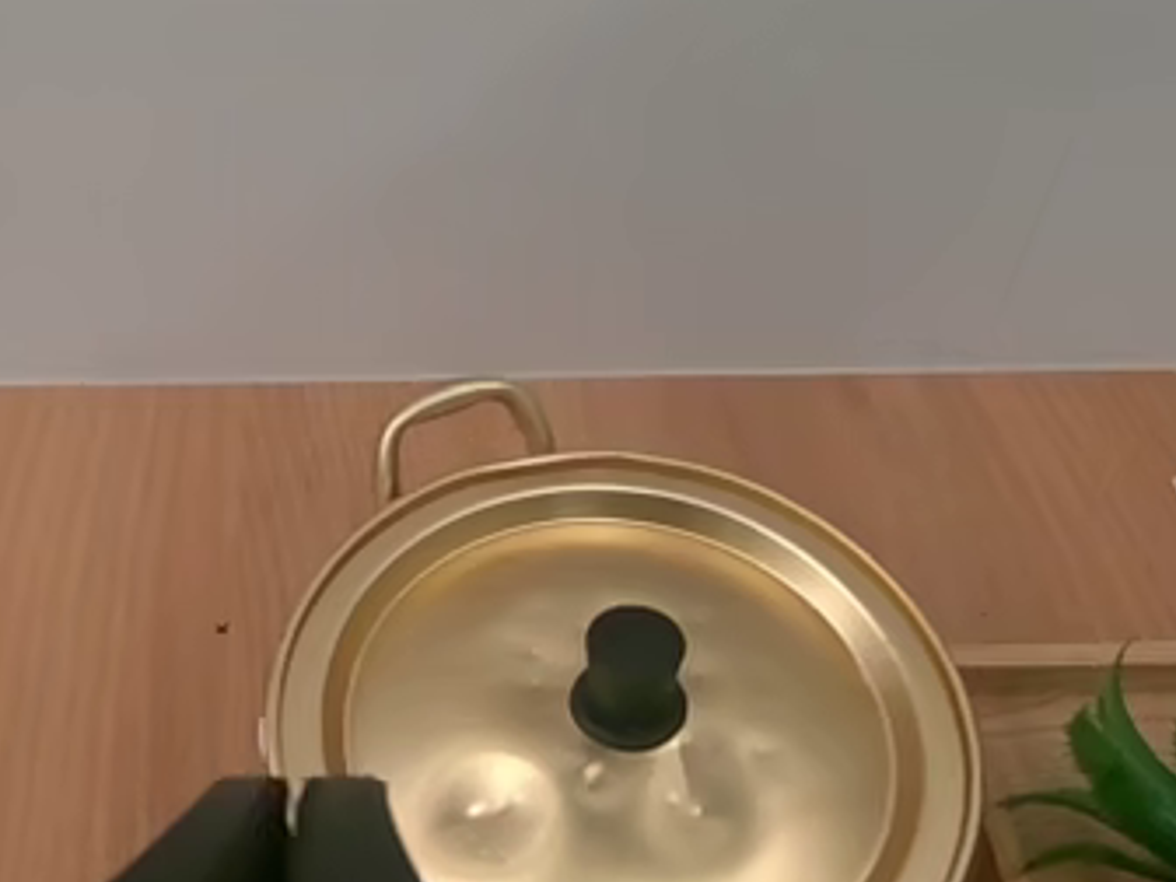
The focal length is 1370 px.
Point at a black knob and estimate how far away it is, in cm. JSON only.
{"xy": [628, 677], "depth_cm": 30.4}
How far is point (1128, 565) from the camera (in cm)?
46.1
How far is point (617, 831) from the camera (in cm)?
30.6
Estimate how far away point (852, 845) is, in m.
0.309
